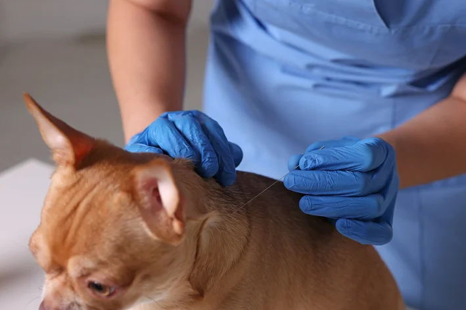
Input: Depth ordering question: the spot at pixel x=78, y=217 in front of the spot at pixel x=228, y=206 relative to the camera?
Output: Yes
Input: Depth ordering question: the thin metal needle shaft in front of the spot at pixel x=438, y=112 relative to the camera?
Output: Yes
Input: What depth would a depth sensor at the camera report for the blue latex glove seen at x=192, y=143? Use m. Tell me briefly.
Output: Roughly 0.642 m from the viewpoint.
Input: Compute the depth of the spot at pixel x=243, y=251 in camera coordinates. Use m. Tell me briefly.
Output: 0.605 m, roughly.
